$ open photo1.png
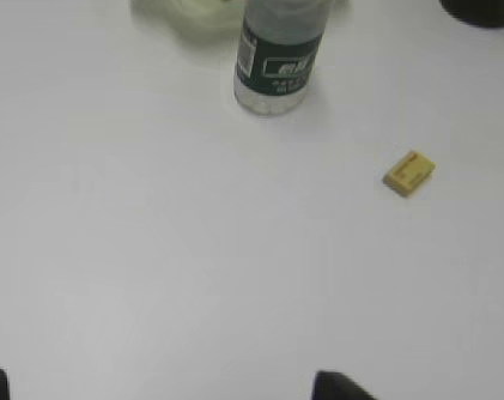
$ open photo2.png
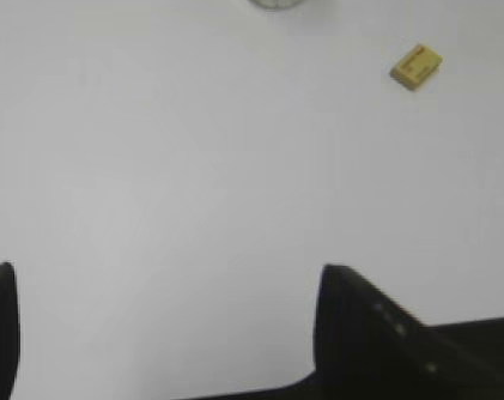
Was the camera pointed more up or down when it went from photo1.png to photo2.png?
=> Down
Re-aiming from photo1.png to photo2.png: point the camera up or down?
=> Down
